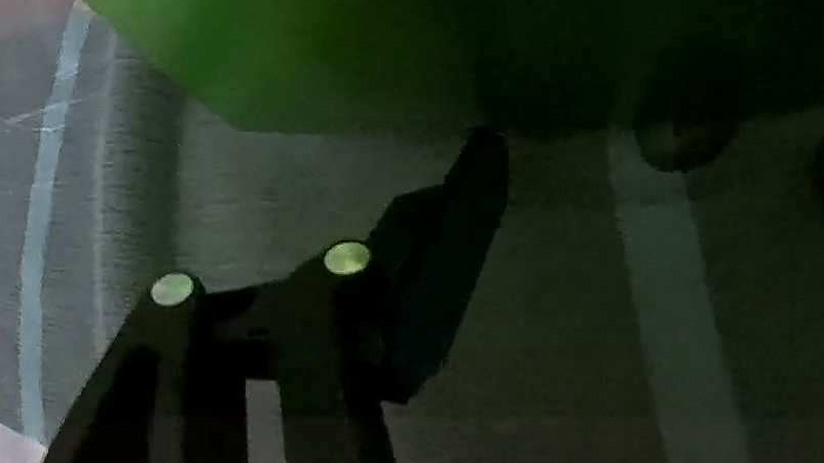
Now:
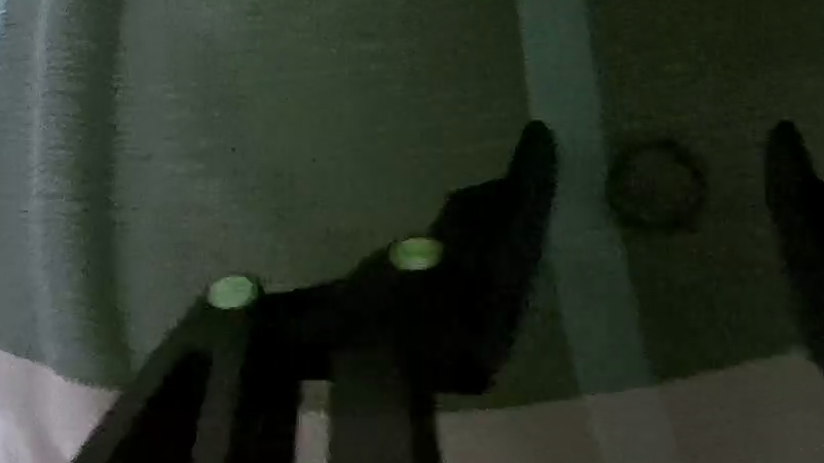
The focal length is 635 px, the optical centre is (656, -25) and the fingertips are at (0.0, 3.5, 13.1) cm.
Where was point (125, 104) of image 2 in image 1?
[184, 246]
